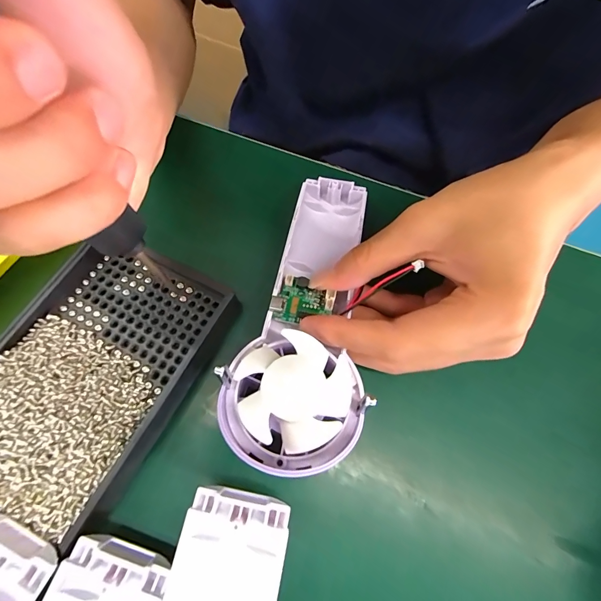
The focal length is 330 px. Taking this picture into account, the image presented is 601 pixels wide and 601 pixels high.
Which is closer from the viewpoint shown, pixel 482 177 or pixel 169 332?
pixel 482 177

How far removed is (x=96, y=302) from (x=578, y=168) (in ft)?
0.838

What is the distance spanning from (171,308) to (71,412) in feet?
0.219

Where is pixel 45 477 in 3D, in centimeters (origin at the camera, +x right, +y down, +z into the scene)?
(-11.2, 7.7, 14.5)

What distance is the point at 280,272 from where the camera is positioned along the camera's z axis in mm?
181

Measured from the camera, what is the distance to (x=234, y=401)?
147 millimetres

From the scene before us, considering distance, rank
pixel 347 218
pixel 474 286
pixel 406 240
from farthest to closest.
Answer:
pixel 347 218, pixel 406 240, pixel 474 286

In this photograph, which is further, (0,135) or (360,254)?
(360,254)

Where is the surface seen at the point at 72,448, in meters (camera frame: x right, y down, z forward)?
(-0.104, 0.067, 0.151)

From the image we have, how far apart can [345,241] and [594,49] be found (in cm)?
19.5

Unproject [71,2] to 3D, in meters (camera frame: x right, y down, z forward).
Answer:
(-0.061, -0.079, 0.088)

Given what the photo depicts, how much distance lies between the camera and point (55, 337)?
0.570ft

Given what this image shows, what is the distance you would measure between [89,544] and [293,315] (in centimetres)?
12.8

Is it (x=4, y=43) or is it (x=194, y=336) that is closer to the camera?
(x=4, y=43)

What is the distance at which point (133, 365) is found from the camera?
0.564 feet

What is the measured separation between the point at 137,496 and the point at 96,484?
0.092ft

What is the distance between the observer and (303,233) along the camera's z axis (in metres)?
0.214

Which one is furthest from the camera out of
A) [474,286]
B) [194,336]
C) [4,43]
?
[194,336]

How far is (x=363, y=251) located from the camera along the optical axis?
0.539 ft

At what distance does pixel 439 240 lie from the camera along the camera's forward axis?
0.494 feet

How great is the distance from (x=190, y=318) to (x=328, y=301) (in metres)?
0.077

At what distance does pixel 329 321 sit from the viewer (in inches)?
6.14

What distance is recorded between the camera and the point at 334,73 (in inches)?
10.15
